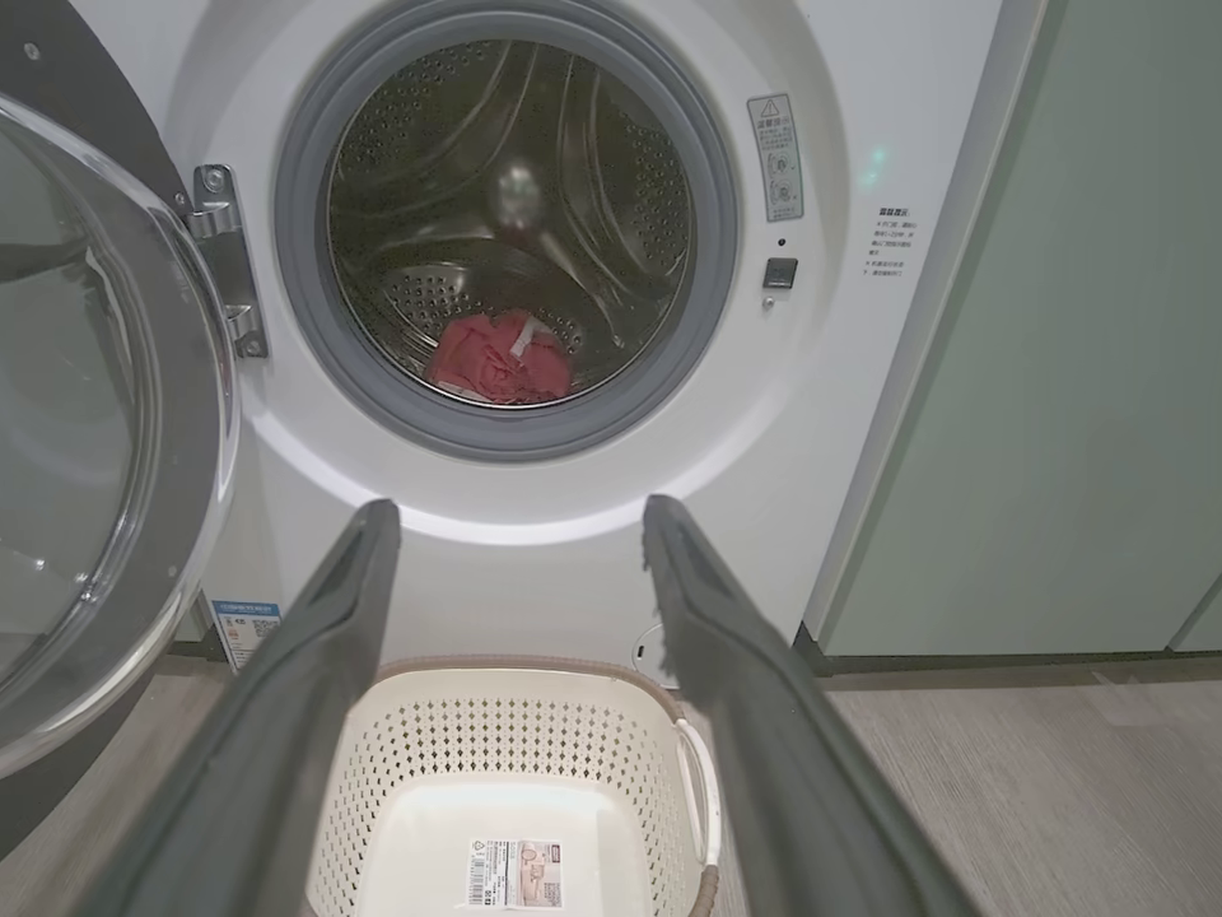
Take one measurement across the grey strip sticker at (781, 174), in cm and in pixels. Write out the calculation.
True size ≈ 8.0 cm
Opposite edges: (768, 96), (789, 219)
Apparent size = √((789 − 768)² + (219 − 96)²) = 125 px
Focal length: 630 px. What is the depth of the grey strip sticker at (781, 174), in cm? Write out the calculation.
Distance = focal length × true size ÷ apparent size = 630 × 8.0 ÷ 125 = 40.3 cm
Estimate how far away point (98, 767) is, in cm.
65.9
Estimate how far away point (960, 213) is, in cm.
43.4
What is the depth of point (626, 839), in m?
0.57
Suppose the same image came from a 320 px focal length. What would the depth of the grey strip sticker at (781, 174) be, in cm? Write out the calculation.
Distance = focal length × true size ÷ apparent size = 320 × 8.0 ÷ 125 = 20.5 cm
